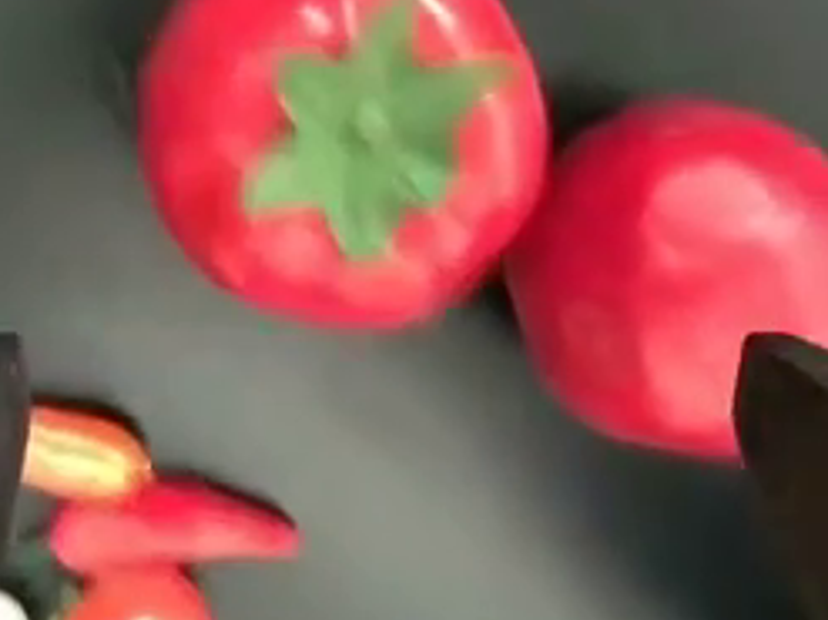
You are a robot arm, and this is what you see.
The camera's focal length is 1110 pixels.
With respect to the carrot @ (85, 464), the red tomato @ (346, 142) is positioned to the right in the frame.
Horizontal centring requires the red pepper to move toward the right.
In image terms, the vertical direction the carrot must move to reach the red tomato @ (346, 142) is up.
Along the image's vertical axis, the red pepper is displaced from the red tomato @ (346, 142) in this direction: down.
